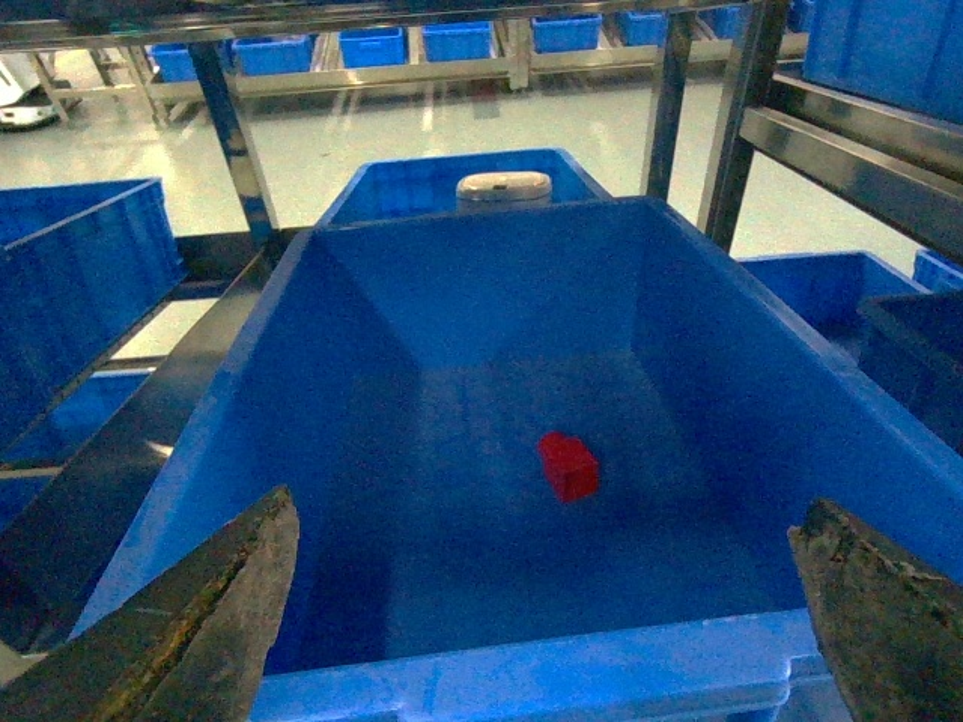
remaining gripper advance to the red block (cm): 30
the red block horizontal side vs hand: right
